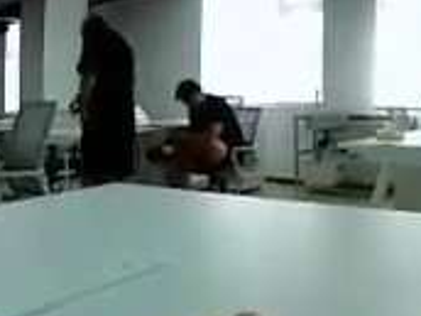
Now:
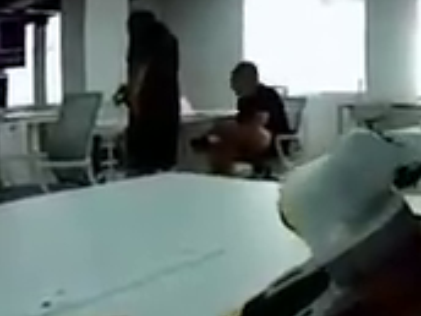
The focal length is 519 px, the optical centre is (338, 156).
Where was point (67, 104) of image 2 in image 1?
[23, 112]
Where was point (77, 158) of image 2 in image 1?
[30, 167]
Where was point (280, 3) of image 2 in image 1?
[238, 13]
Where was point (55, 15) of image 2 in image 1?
[14, 23]
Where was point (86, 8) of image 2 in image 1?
[45, 15]
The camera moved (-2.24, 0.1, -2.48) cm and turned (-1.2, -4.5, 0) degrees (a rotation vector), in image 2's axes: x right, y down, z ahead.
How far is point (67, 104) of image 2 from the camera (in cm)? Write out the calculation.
In image 1: (23, 112)
Lens distortion: too large to triangulate
Depth by eye ≈ 256.8 cm
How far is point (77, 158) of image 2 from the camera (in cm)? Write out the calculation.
In image 1: (30, 167)
Lens distortion: too large to triangulate
Depth by eye ≈ 235.3 cm
